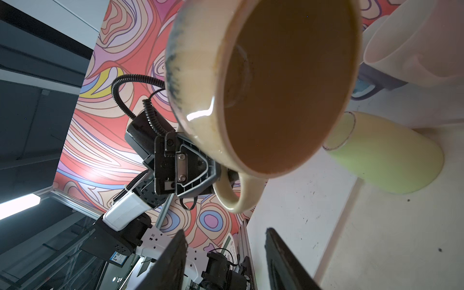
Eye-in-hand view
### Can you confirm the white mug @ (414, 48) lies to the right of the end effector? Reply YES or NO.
YES

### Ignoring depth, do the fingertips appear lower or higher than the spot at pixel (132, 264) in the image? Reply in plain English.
The fingertips are higher in the image.

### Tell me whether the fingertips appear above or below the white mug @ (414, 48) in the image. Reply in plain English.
In the image, the fingertips are below the white mug @ (414, 48).

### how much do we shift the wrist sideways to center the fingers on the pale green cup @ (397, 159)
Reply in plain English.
21.0 centimeters right to line up with the pale green cup.

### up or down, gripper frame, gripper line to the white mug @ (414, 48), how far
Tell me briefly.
A correction of 9.5 centimeters up.

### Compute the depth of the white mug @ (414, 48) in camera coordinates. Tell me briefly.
Depth: 18.5 centimeters.

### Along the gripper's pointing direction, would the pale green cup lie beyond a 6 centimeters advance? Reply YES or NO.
YES

